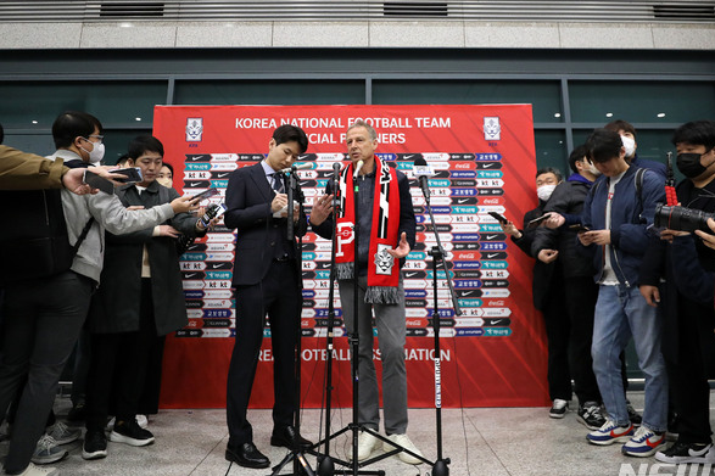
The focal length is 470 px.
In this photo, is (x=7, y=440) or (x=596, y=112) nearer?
(x=7, y=440)

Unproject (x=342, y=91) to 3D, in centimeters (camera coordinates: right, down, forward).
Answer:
(-15, -156, 490)

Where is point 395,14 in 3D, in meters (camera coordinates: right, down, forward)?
(0.41, -2.43, 4.94)

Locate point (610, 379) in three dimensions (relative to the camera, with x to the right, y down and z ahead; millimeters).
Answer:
(1536, 853, 2856)

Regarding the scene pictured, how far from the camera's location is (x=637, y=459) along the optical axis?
8.51 ft

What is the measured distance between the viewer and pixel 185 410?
3.75 meters

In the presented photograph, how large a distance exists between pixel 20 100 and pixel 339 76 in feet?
11.2

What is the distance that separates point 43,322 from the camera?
232 cm

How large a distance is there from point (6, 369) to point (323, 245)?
2258 mm

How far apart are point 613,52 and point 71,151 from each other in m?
5.18

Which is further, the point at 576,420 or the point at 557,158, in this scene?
the point at 557,158

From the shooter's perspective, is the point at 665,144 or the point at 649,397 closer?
the point at 649,397

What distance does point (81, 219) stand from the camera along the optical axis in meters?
2.41

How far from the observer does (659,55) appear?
496cm

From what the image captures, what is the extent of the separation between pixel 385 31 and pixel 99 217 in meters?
3.61

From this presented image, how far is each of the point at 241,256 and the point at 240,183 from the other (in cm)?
44

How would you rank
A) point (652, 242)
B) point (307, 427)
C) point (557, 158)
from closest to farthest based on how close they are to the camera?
point (652, 242)
point (307, 427)
point (557, 158)

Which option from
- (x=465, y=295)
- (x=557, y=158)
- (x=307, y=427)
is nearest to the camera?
(x=307, y=427)

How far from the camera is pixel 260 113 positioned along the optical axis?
412 centimetres

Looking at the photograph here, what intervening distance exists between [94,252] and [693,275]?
3.06m

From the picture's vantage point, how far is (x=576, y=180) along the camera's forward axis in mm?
3553

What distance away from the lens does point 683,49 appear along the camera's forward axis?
193 inches

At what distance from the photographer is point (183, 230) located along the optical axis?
322 cm
